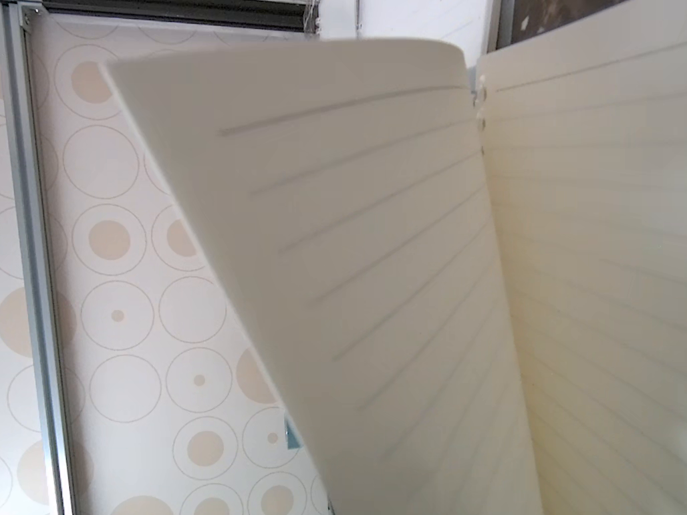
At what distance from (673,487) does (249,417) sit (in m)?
0.76

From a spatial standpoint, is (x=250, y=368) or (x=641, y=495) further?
(x=250, y=368)

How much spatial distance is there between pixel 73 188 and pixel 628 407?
80.6 centimetres

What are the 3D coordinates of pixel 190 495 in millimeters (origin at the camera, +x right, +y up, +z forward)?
(-259, -383, 757)

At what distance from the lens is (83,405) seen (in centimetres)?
73.1

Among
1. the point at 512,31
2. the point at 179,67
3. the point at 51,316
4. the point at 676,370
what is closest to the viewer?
the point at 179,67

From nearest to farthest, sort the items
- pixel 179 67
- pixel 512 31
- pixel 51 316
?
pixel 179 67 < pixel 512 31 < pixel 51 316

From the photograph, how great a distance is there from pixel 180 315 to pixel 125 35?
1.337ft

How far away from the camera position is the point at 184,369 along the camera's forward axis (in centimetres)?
76.1

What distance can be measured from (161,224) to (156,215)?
1.5 cm

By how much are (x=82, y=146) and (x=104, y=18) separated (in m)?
0.18

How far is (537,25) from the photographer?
15.2 cm

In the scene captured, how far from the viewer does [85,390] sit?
733 mm

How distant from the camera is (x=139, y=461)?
2.439ft

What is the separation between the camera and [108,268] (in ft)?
2.45

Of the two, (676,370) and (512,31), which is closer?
(676,370)

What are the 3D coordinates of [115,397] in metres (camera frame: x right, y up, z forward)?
(-0.364, -0.215, 0.741)

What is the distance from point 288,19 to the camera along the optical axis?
779mm

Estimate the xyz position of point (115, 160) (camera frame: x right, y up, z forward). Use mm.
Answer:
(-349, 135, 752)

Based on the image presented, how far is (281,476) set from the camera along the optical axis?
2.575ft

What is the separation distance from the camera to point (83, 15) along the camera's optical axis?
73.7 centimetres

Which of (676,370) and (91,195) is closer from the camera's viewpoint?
(676,370)

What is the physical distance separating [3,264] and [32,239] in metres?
0.07
